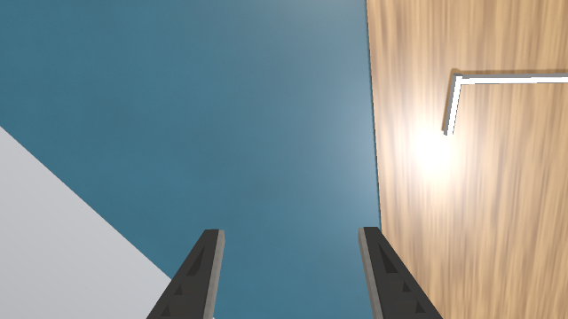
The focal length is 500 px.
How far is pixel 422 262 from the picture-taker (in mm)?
282

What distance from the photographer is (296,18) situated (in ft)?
0.712

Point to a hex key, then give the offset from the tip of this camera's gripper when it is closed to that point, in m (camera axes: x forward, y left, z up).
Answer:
(492, 80), offset (0.095, -0.092, 0.055)

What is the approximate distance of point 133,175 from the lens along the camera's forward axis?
25.7cm

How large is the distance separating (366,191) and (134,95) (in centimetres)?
12.6

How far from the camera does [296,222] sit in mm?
272

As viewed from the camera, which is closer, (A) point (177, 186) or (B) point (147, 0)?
(B) point (147, 0)

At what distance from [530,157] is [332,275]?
0.407ft

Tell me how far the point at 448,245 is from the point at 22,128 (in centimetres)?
23.0

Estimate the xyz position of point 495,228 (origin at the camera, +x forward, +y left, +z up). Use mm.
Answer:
(270, -115, -37)

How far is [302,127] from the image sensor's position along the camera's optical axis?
0.243m

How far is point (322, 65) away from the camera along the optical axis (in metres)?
0.228

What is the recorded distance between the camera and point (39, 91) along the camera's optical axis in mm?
234

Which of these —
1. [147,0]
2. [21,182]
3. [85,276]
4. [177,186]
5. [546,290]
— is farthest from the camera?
[85,276]

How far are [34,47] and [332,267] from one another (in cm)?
19.0

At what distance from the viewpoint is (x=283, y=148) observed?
9.80 inches

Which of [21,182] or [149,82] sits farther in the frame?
[21,182]

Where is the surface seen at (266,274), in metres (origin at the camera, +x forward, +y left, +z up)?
(0.290, 0.010, -0.067)
